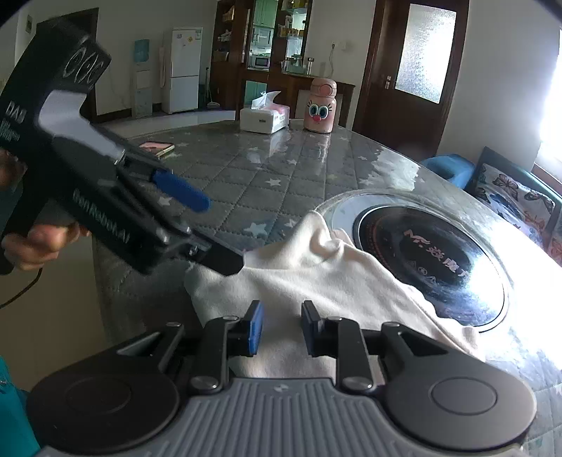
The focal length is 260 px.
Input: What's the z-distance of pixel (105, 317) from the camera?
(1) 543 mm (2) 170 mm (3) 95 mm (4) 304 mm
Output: 2
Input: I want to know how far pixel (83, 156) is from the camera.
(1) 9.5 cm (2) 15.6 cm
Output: 1
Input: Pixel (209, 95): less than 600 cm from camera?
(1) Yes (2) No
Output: 1
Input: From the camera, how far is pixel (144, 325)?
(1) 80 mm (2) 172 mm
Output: 2
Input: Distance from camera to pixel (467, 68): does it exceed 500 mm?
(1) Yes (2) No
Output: 1
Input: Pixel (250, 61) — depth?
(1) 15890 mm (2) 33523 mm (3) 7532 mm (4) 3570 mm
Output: 4
